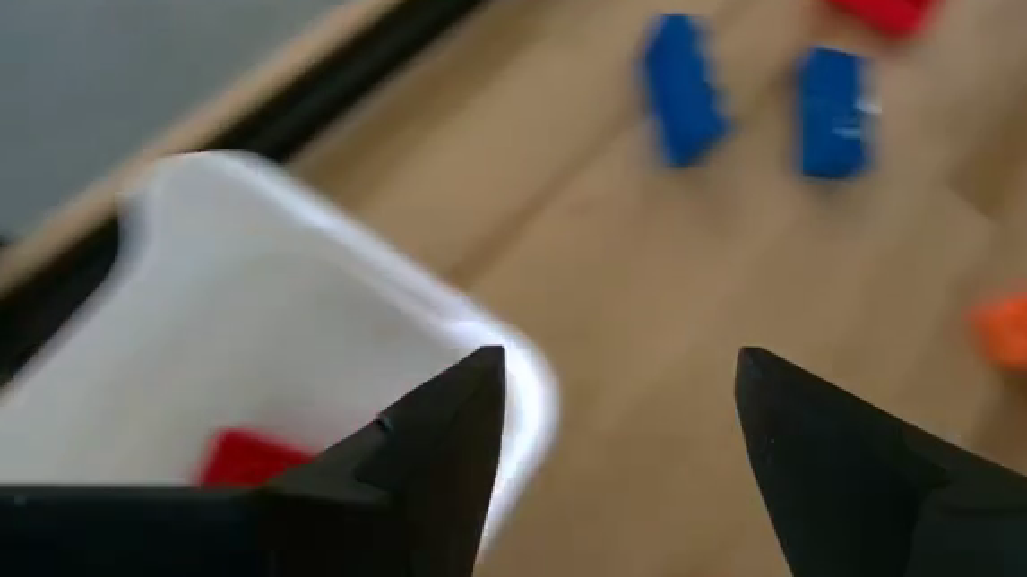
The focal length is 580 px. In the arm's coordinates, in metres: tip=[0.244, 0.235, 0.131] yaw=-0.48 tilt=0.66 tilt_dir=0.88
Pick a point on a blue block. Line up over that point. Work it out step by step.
Blue block: pixel (683, 94)
Where the gripper would land: (546, 419)
Offset right in the image ≈ 0.056 m
Offset up in the image ≈ 0.141 m
Image right, in the arm's axes = (cos(yaw), sin(yaw)) = (cos(-0.48), sin(-0.48)) = (0.887, -0.462)
Image up, in the arm's axes = (-sin(yaw), cos(yaw)) = (0.462, 0.887)
Move = offset right × image right + offset up × image up = 0.056 × (0.887, -0.462) + 0.141 × (0.462, 0.887) = (0.115, 0.099) m
New position = tip + move = (0.244, 0.235) + (0.115, 0.099) = (0.359, 0.334) m
Length of the move = √(0.115² + 0.099²) = 0.152 m
Lined up before the move (within 0.02 m)? 0.152 ≥ 0.02, so no
